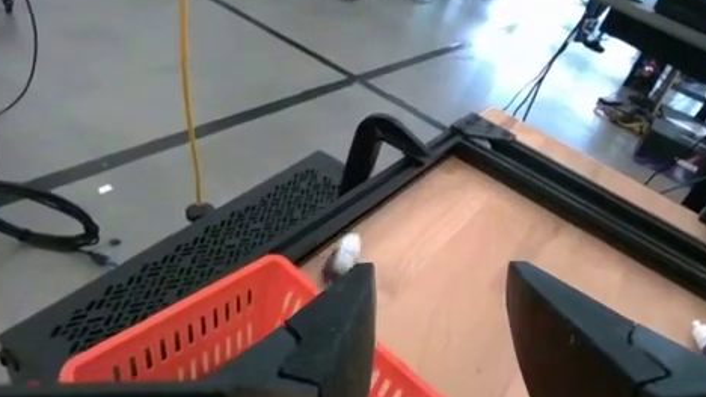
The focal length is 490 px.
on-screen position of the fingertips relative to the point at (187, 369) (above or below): above
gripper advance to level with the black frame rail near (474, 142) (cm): 42.0
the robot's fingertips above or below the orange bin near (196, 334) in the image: above
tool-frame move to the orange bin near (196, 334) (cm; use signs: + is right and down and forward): -10.5, 8.7, 9.9
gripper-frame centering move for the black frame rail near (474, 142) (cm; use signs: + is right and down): 7.6, 7.3
